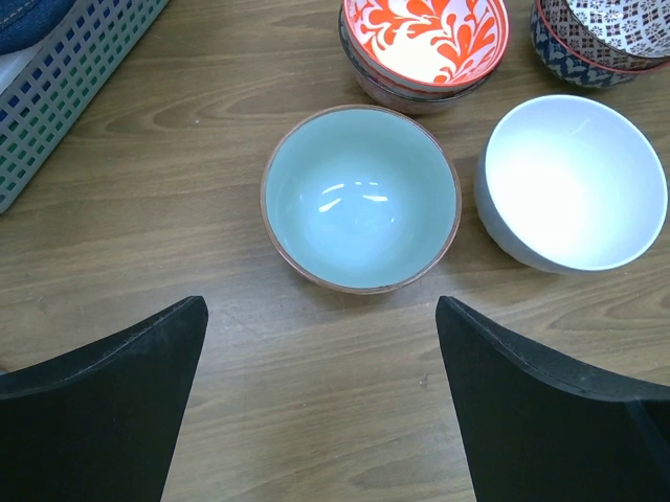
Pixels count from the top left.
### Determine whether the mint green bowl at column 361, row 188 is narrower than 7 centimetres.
no

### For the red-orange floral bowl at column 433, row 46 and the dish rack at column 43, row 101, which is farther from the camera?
red-orange floral bowl

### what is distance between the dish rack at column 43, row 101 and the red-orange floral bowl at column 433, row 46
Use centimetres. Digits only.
27.3

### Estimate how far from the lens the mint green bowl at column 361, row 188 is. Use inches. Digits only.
11.1

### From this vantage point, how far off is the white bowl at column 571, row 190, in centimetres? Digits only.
29.0

